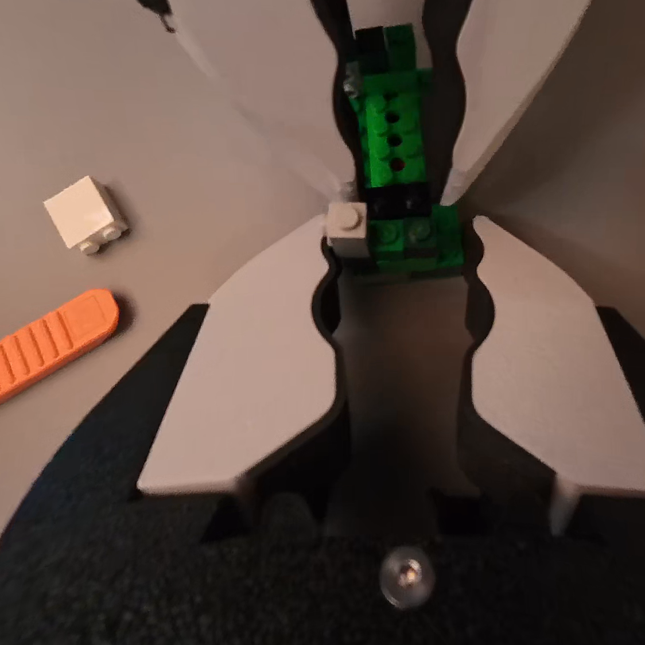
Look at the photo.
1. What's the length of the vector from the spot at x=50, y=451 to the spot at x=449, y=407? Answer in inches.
Roughly 5 inches.
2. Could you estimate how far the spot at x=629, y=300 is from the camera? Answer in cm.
13 centimeters.
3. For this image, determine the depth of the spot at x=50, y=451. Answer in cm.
Depth: 16 centimeters.
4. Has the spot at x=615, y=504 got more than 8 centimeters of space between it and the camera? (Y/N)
N
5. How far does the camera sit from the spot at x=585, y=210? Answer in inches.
5 inches.
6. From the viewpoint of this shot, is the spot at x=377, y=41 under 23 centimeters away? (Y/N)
Y
